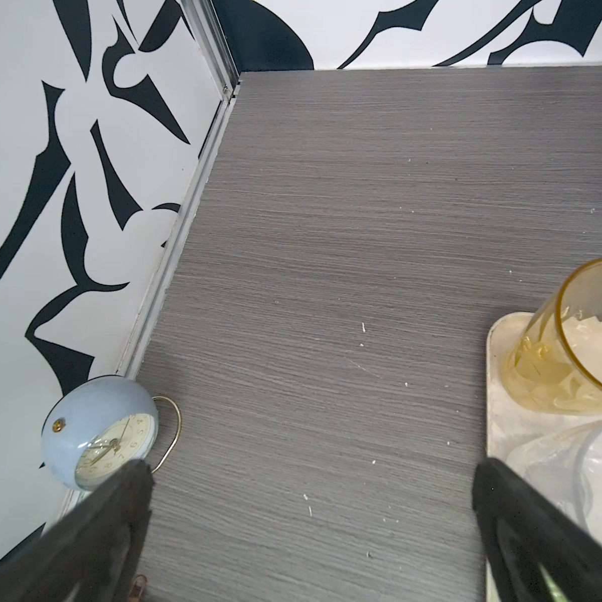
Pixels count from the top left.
Tell me how far the end effector's fingertips are from the clock. [cm] Just the number. 24.5
